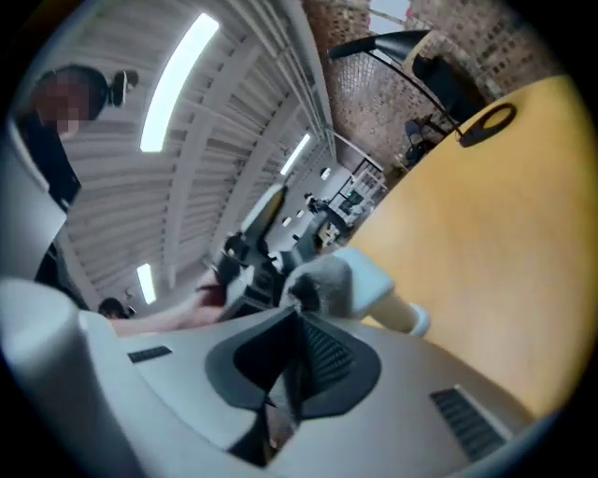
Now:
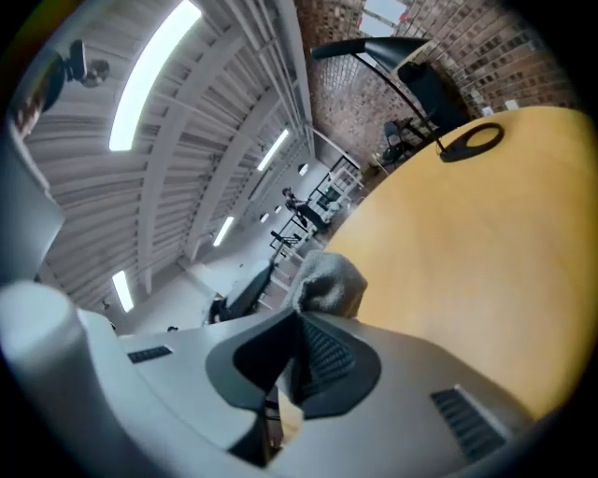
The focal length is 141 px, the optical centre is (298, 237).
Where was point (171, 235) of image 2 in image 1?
[197, 235]
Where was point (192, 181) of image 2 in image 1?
[218, 184]
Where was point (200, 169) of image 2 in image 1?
[226, 173]
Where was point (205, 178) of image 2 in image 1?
[230, 182]
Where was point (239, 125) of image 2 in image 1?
[262, 131]
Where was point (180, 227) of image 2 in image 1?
[206, 227]
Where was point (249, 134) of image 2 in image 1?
[272, 140]
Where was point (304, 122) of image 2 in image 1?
[324, 126]
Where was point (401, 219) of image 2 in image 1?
[426, 203]
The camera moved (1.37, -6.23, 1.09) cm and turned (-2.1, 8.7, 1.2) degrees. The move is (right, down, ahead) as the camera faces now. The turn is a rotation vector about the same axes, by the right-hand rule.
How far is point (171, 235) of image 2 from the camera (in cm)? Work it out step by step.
Same point in image 1: (197, 235)
Lens distortion: too large to triangulate
Depth ≈ 272.2 cm
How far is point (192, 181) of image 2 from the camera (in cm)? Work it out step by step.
Same point in image 1: (218, 184)
Lens distortion: too large to triangulate
Depth ≈ 230.9 cm
